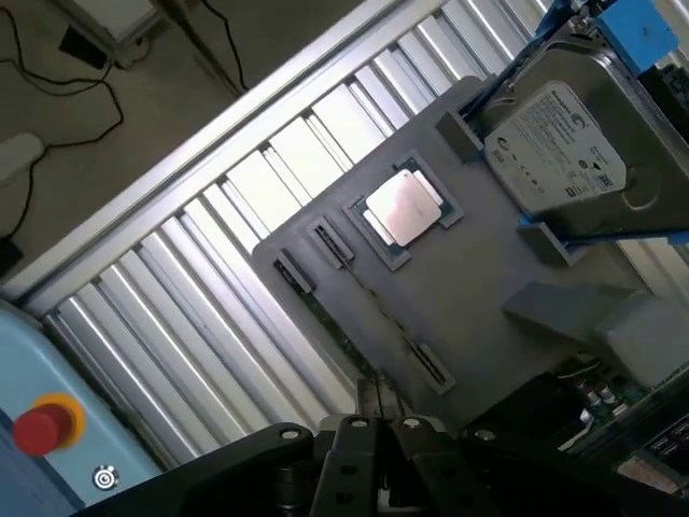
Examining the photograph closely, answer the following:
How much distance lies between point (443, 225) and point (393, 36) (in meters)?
0.144

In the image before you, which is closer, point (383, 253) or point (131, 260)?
point (383, 253)

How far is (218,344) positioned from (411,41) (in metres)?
0.266

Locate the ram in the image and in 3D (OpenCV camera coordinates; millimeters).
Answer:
(331, 320), at (-9, 40, 297)

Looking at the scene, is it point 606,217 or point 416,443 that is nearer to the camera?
point 416,443

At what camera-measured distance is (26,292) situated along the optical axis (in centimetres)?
31.6

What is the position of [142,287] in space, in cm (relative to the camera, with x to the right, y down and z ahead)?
(-15.1, 1.8, 31.6)

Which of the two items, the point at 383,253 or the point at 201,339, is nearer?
the point at 383,253

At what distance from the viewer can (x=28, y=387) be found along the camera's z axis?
27.3cm

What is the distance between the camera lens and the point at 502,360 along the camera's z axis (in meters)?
0.305

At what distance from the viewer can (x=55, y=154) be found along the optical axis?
1177mm

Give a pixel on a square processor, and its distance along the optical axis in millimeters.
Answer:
[405,208], 289 millimeters

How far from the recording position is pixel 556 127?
0.204m

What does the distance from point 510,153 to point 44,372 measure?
1.076 ft

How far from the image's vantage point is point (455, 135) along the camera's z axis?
278mm

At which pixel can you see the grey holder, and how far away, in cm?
(484, 292), 30.5 cm

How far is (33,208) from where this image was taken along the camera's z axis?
1182 millimetres

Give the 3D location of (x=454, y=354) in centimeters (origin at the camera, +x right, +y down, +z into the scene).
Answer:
(8.0, 6.6, 30.6)

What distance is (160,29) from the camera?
115.9 centimetres

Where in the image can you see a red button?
(42, 425)

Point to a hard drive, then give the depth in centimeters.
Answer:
(560, 150), 21.3 centimeters

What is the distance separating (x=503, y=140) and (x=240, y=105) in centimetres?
18.4
